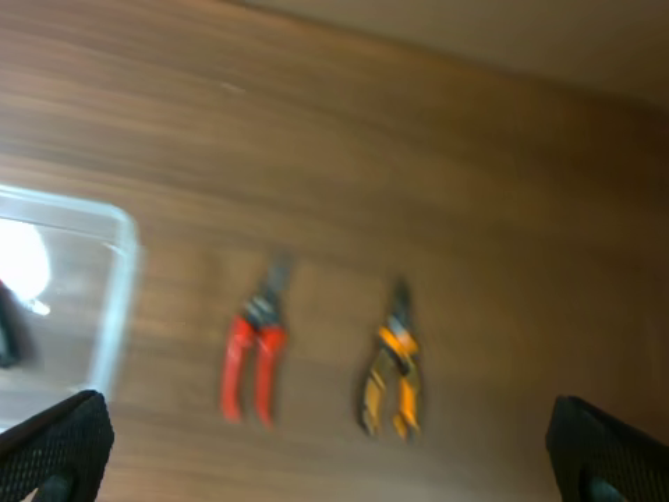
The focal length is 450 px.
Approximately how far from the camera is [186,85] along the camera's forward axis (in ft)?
1.628

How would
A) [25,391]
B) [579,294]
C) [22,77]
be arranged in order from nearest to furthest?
[25,391], [22,77], [579,294]

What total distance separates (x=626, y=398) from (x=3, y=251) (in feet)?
2.301

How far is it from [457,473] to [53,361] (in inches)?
16.75

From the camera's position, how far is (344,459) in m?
0.464

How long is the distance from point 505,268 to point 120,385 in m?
0.436

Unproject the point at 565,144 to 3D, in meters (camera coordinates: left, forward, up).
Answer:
(-0.298, 0.583, 0.138)

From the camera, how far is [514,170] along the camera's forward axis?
56.1 centimetres

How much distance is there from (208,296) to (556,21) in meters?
0.477

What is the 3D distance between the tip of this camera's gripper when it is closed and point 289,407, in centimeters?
39.0

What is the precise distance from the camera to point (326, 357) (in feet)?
1.566

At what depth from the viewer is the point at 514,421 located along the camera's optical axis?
19.94 inches

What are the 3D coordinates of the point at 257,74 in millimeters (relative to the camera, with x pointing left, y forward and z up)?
(88, 515, 202)

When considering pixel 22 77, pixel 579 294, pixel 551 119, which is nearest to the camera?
pixel 22 77

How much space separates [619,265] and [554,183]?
5.21 inches

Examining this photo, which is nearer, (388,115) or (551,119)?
(388,115)

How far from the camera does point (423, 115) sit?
1.799 feet

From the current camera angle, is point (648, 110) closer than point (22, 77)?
No

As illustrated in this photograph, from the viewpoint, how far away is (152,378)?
17.34 inches

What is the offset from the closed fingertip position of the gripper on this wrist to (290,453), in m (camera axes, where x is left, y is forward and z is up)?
(0.043, 0.359, -0.170)

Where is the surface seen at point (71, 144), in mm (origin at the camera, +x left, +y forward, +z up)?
(272, 462, 110)

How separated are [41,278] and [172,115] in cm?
21.3

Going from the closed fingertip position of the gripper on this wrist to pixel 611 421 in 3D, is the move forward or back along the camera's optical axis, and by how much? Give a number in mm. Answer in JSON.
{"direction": "back", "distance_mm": 17}

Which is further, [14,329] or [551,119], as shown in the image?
[551,119]

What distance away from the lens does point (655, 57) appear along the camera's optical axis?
0.527m

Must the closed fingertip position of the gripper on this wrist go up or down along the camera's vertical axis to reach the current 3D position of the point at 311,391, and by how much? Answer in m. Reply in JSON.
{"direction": "down", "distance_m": 0.111}

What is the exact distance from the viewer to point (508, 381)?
0.513m
